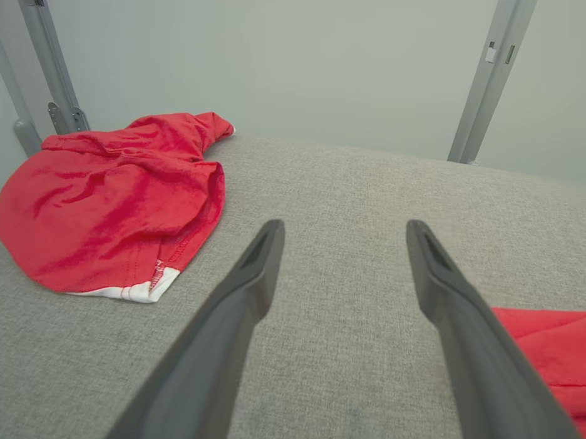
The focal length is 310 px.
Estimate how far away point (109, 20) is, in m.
0.658
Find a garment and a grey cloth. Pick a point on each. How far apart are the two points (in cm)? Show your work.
Garment: pixel (111, 200), depth ≈ 24.3 cm
Grey cloth: pixel (50, 355), depth ≈ 16.8 cm
Difference in the image plane ≈ 9.4 cm
Depth difference = 24.3 − 16.8 = 7.5 cm
Total distance = √(difference in the image plane² + depth difference²) = √(9.4² + 7.5²) = 12.0 cm
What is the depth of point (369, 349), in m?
0.186
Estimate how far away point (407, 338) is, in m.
0.193
